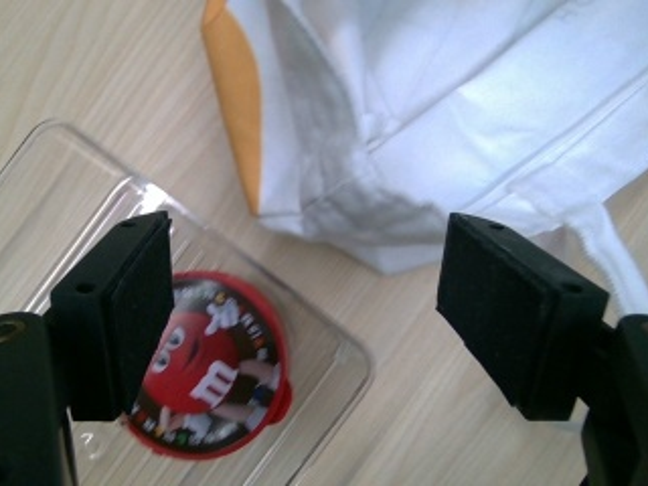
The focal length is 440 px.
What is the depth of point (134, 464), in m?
0.228
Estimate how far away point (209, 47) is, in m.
0.197
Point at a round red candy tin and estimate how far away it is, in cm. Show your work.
Pixel: (215, 393)
Edges: (193, 459), (249, 284)
Span in the image = sqrt((249 - 193)**2 + (459 - 284)**2) = 184 px
Real span ~ 6.2 cm
Depth = focal length * real span / span in the image = 440 * 6.2 / 184 = 14.8 cm
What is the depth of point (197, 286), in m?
0.154
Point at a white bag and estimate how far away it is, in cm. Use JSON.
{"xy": [410, 140], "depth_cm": 20.3}
